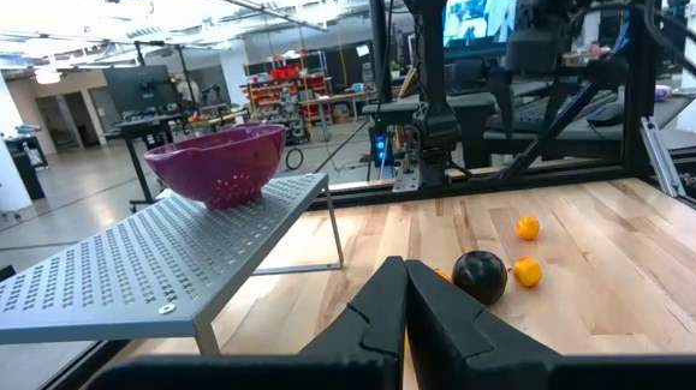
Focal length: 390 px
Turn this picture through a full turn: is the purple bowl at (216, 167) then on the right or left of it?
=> left
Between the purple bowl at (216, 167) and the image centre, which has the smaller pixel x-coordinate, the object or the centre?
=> the object
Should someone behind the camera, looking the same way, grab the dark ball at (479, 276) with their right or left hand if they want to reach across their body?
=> left
